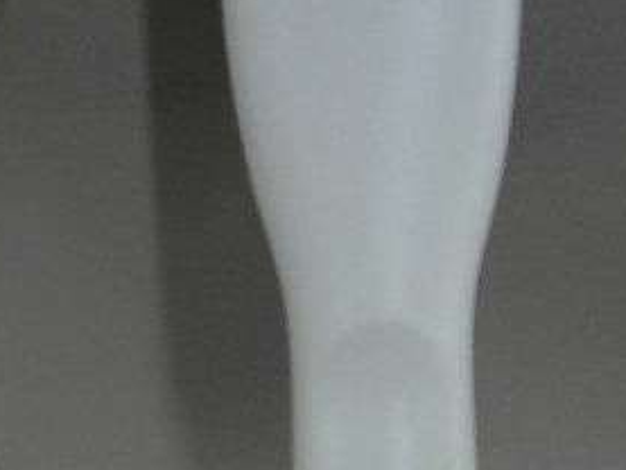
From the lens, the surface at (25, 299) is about 0.21 meters away.
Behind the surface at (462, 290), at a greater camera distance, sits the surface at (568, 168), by 0.07 meters.
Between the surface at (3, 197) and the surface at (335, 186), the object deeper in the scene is the surface at (3, 197).
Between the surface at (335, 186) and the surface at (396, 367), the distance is 0.02 meters.
